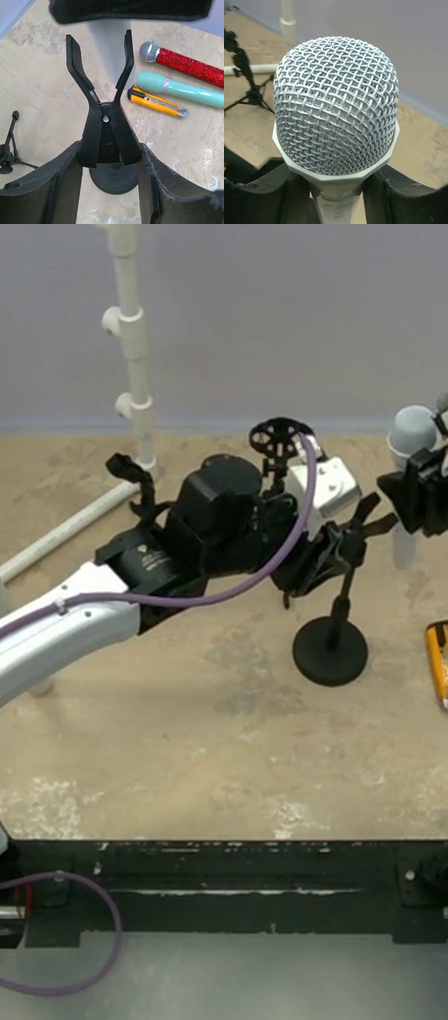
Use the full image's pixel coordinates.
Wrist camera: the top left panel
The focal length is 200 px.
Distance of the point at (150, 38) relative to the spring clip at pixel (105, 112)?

479 mm

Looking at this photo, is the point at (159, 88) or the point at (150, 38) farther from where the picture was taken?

the point at (150, 38)

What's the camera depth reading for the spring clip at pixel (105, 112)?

121 mm

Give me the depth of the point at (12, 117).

464 mm

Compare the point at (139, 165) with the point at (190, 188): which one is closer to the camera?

the point at (190, 188)

